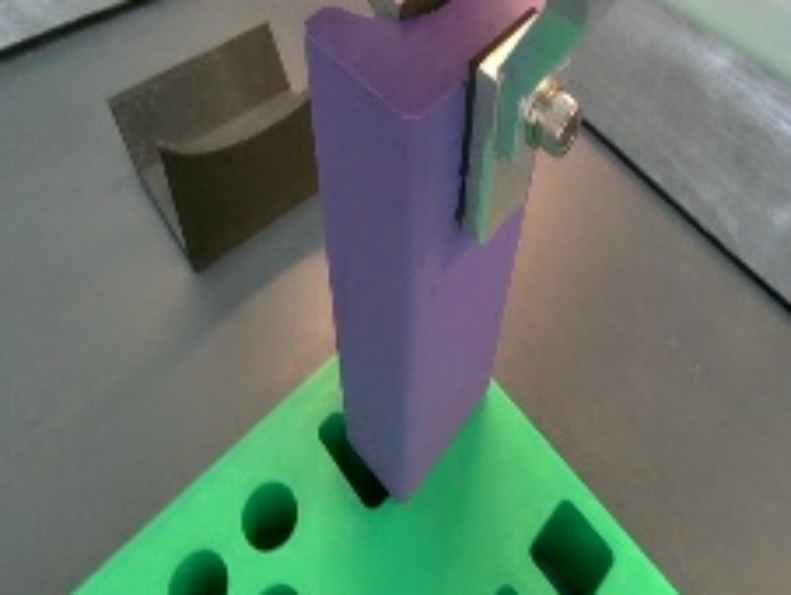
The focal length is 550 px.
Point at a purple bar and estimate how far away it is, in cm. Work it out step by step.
Position in the image: (418, 306)
Edge pixels: (392, 491), (421, 19)
Size in pixels = sqrt((421 - 392)^2 + (491 - 19)^2) = 473 px
Physical size: about 14.3 cm
Distance from the camera = focal length * physical size / size in pixels = 550 * 14.3 / 473 = 16.6 cm
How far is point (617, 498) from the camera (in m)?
0.28
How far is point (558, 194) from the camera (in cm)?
39.3
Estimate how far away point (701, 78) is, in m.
0.39
